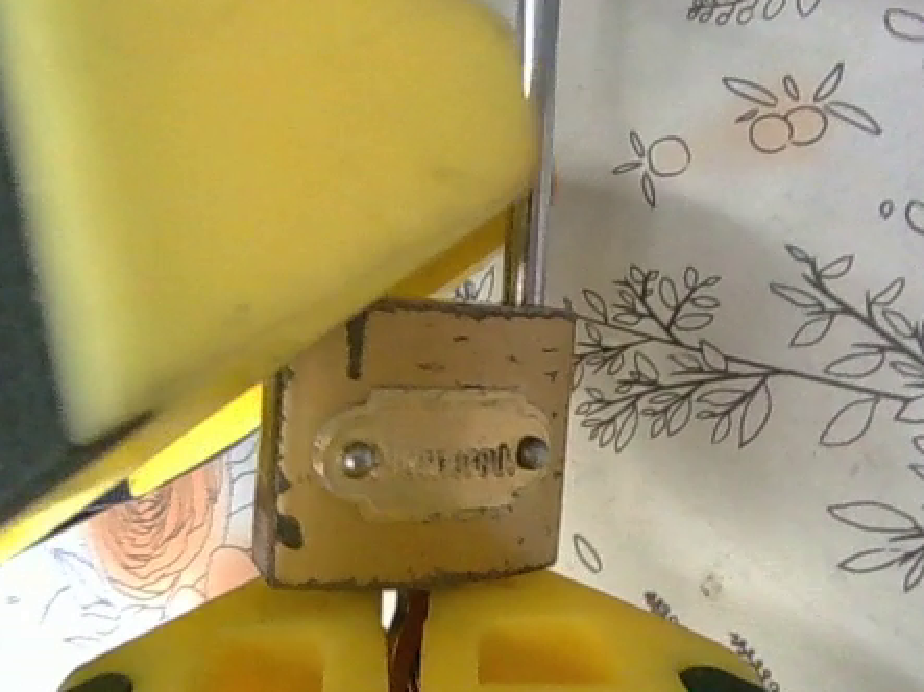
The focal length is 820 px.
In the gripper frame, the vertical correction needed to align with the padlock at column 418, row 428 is 0.030 meters up.
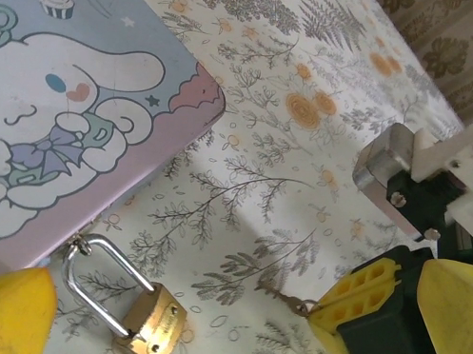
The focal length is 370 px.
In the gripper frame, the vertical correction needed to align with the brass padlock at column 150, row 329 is 0.069 meters down.
